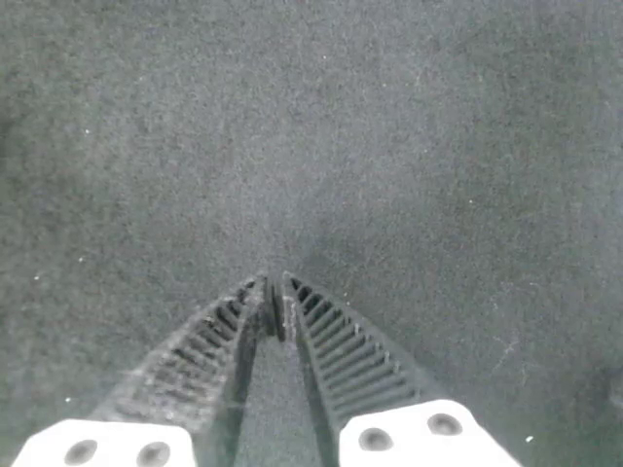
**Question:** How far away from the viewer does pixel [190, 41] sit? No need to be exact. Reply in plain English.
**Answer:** Looking through the camera, pixel [190, 41] is about 15 centimetres away.

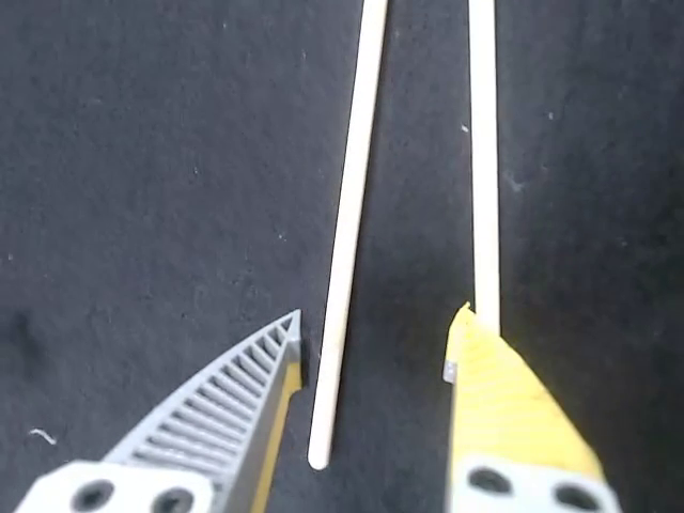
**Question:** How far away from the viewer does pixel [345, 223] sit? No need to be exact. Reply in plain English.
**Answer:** Looking through the camera, pixel [345, 223] is about 13 centimetres away.

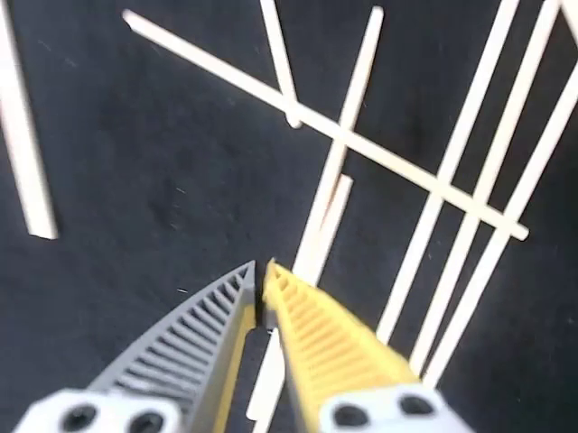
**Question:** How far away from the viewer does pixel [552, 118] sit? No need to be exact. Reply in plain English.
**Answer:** Looking through the camera, pixel [552, 118] is about 16 centimetres away.

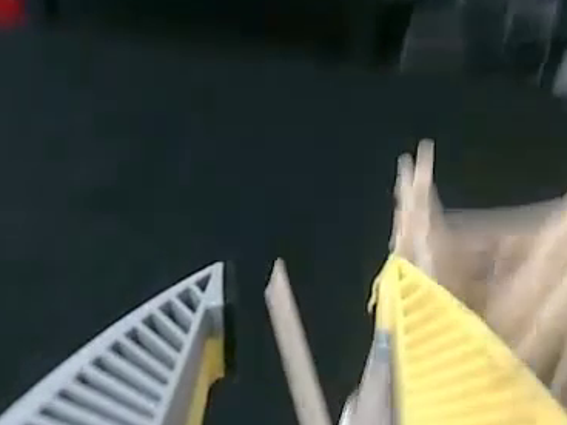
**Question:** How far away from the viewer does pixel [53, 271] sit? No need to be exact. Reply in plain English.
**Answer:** Looking through the camera, pixel [53, 271] is about 38 centimetres away.

